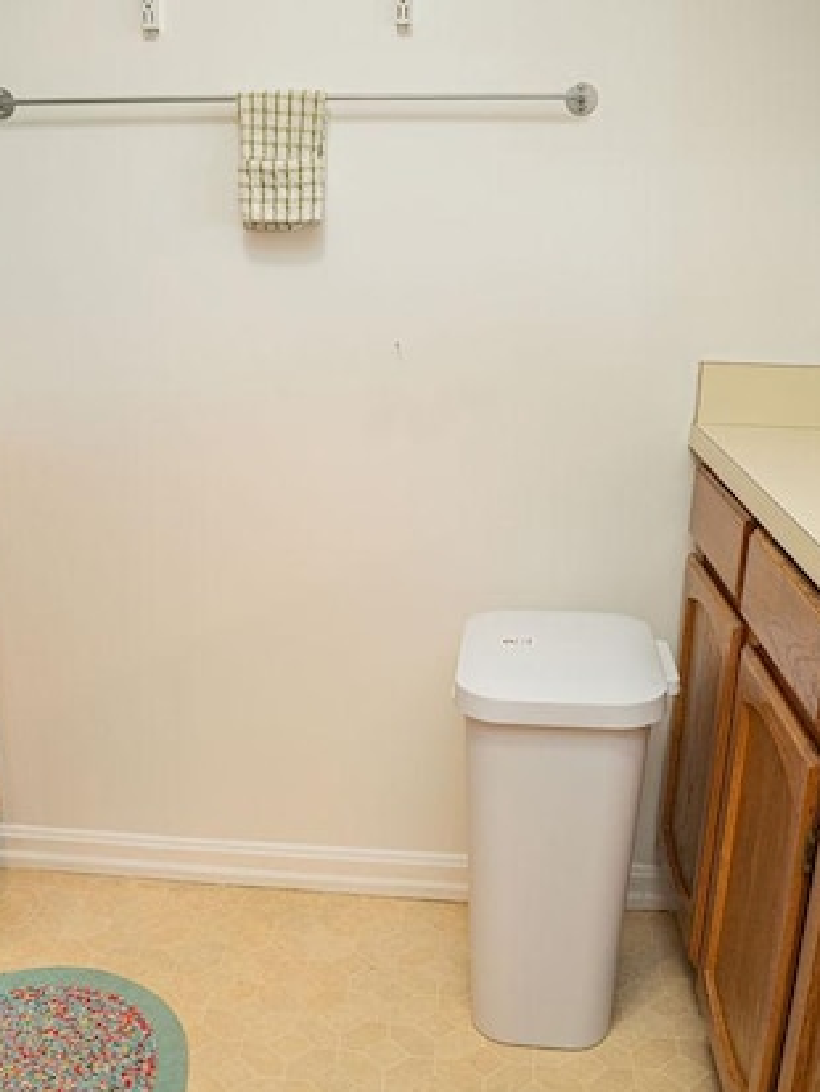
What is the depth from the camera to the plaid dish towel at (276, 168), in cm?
189.8
